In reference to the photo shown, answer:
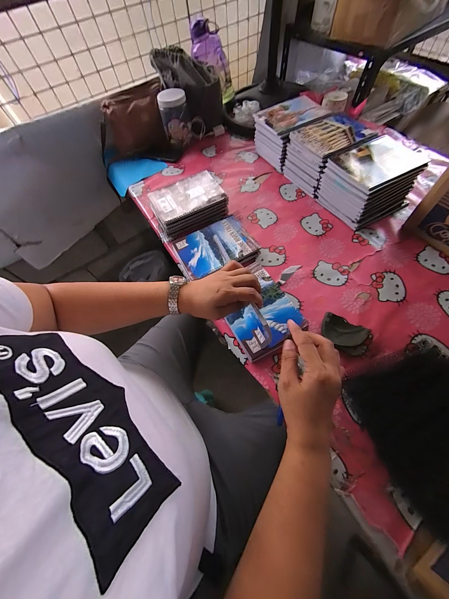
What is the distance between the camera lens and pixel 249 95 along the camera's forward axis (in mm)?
930

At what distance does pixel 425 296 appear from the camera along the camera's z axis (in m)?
0.51

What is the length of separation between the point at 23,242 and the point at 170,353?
0.84 meters

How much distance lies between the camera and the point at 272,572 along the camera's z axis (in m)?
0.21

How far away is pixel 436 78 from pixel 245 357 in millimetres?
1686

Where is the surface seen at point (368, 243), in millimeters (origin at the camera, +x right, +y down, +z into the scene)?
(378, -147, 591)

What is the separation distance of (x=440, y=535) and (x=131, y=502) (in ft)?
1.46

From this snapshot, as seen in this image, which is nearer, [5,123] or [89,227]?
[5,123]

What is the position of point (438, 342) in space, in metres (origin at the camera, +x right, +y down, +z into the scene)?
(0.436, 0.088, 0.459)

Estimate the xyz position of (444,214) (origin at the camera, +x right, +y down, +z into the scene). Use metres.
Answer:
(0.507, -0.196, 0.518)

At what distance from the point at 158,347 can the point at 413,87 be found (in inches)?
63.40

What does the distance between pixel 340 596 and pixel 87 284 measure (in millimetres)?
1352

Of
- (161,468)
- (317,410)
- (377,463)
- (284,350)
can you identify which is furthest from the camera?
(377,463)

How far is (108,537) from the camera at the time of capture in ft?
0.47

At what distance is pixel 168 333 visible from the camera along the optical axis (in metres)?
0.60

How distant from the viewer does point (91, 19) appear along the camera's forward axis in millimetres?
687

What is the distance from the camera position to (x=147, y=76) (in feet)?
2.74

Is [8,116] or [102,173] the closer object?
[8,116]

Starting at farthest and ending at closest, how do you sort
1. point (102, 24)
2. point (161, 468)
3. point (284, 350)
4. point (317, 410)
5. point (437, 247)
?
point (102, 24) → point (437, 247) → point (284, 350) → point (317, 410) → point (161, 468)

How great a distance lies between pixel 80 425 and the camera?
190 millimetres

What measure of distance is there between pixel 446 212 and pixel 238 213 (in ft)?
1.63

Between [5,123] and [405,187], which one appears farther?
[5,123]

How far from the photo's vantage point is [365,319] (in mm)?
497
